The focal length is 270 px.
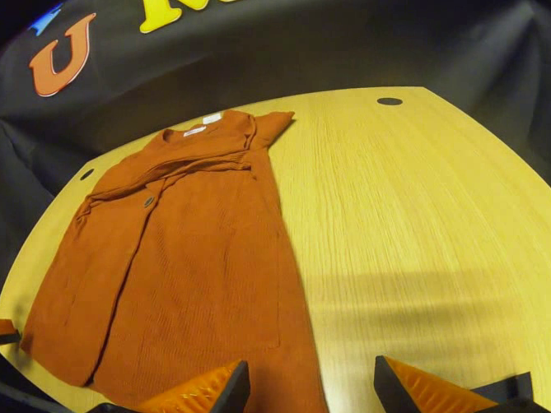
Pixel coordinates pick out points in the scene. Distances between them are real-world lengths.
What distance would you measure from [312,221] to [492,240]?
0.186 m

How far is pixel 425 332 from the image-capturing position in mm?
149

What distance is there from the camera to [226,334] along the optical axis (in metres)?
0.194

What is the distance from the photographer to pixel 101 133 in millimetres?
711

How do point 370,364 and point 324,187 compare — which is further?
point 324,187

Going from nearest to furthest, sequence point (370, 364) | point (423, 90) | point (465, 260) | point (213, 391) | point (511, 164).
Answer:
point (213, 391), point (370, 364), point (465, 260), point (511, 164), point (423, 90)

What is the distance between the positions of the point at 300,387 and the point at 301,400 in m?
0.011

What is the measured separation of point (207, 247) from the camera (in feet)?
0.913

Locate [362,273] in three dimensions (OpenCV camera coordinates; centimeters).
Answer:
(7.3, 6.3, 20.6)

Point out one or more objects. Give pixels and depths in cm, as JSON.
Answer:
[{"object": "table", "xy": [441, 234], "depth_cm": 21.3}, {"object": "garment", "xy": [193, 275], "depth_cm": 25.2}]

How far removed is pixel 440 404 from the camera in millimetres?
61

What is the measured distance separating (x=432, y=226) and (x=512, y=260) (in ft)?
0.298

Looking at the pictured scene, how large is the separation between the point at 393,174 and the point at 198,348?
0.296 meters

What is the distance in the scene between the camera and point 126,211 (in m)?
0.387

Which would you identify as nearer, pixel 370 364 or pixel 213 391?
pixel 213 391

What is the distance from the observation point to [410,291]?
0.179 meters

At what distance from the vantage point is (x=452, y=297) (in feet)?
0.534

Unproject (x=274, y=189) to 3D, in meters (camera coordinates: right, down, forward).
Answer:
(-0.001, -0.024, 0.323)
